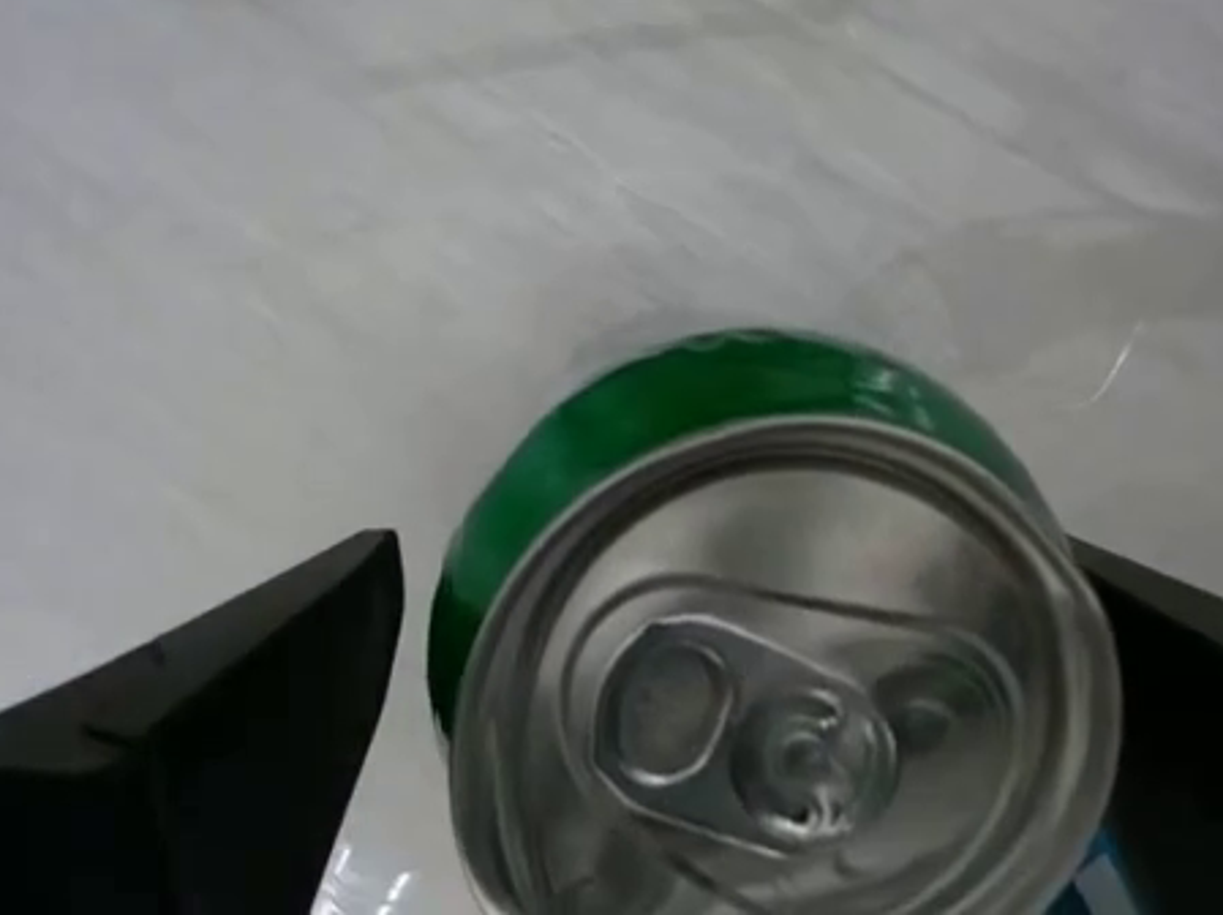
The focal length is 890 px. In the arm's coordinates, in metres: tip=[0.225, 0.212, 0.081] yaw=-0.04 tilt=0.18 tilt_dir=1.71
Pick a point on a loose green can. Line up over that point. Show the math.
Loose green can: pixel (780, 657)
Where the gripper would land: (722, 577)
Offset right in the picture ≈ 0.004 m
Offset up in the picture ≈ 0.003 m
Picture right, in the arm's axes = (cos(yaw), sin(yaw)) = (cos(-0.04), sin(-0.04)) = (0.999, -0.040)
Picture up, in the arm's axes = (-sin(yaw), cos(yaw)) = (0.040, 0.999)
Move = offset right × picture right + offset up × picture up = 0.004 × (0.999, -0.040) + 0.003 × (0.040, 0.999) = (0.004, 0.003) m
New position = tip + move = (0.225, 0.212) + (0.004, 0.003) = (0.229, 0.215) m
Distance to move = √(0.004² + 0.003²) = 0.005 m
Lined up to begin with (within 0.02 m)? 0.005 < 0.02, so yes
